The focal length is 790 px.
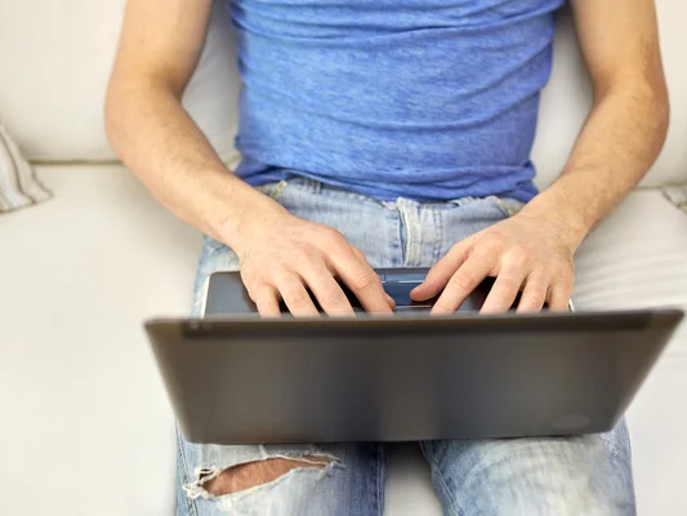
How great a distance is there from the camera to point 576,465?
0.73 metres

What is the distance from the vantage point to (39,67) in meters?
1.18

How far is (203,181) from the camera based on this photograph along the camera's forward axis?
0.93 metres

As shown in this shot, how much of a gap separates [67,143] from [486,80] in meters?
0.65

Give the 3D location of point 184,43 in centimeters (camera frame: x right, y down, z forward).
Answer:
(-21, -28, 104)

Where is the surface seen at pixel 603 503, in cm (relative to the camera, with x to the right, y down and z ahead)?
(24, 22, 72)

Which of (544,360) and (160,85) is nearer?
(544,360)

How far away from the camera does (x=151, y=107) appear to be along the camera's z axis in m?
1.00

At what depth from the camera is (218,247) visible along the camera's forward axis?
98cm

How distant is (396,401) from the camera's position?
0.64 m

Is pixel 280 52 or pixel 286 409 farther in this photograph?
pixel 280 52

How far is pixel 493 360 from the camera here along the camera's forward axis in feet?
1.89

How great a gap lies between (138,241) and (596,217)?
24.7 inches

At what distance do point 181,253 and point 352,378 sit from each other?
1.93 feet

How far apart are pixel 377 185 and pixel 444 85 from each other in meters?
0.15

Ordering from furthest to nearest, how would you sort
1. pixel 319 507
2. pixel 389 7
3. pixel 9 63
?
pixel 9 63 → pixel 389 7 → pixel 319 507

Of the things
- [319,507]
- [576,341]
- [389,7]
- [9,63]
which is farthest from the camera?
[9,63]

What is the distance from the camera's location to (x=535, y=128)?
3.77 feet

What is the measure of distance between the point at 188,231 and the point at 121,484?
439 millimetres

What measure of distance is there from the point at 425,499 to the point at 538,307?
0.76 ft

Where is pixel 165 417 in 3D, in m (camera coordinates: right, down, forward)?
(-0.20, 0.18, 0.90)

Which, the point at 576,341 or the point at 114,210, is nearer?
the point at 576,341

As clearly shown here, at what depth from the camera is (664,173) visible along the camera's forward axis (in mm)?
1264
